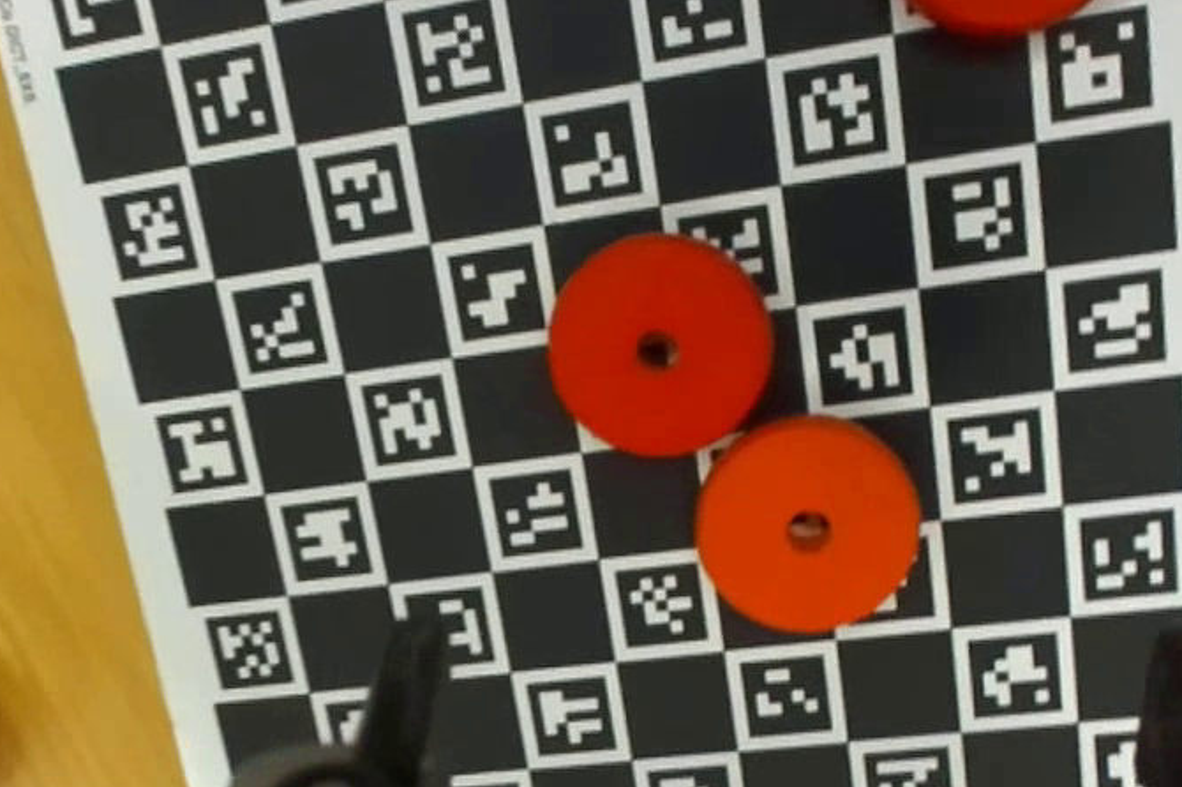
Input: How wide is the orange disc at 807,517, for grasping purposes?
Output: 3.6cm.
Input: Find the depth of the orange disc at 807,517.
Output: 22.2cm.
